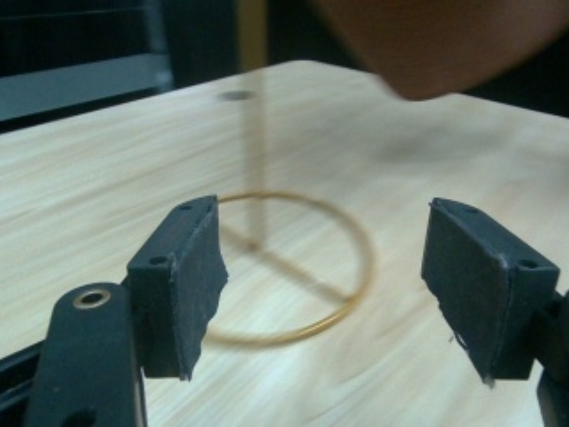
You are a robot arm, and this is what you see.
**Question:** The point at 61,29 — depth, in centimeters? Tell me briefly.
**Answer:** About 171.3 cm.

**Question:** The point at 185,349 — depth, in centimeters? Tell me briefly.
**Answer:** About 7.8 cm.

**Question:** The point at 168,281 — depth, in centimeters? Tell me briefly.
**Answer:** About 7.1 cm.

